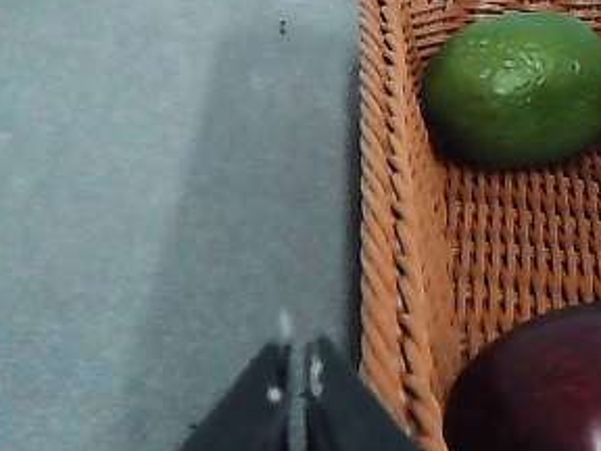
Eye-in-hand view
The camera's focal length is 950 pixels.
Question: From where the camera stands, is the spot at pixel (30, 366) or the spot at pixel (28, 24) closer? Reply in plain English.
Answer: The nearer to the camera, of the spot at pixel (30, 366) and the spot at pixel (28, 24), is the spot at pixel (30, 366).

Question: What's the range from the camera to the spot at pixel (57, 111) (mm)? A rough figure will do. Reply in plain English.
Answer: From where the picture was taken, the spot at pixel (57, 111) is about 383 millimetres away.

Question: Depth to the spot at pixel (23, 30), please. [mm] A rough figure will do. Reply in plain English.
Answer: The range from the camera to the spot at pixel (23, 30) is 434 millimetres.

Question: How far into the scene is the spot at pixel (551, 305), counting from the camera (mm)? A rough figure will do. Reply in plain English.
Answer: The spot at pixel (551, 305) appears at a camera distance of 306 millimetres.

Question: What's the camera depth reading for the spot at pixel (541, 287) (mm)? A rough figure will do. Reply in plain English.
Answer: The distance between the lens and the spot at pixel (541, 287) is 312 millimetres.

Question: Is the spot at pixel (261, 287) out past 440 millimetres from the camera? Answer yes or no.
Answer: No.

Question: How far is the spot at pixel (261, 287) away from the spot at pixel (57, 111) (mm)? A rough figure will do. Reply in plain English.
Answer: Measured point to point, the spot at pixel (261, 287) and the spot at pixel (57, 111) are 129 millimetres apart.

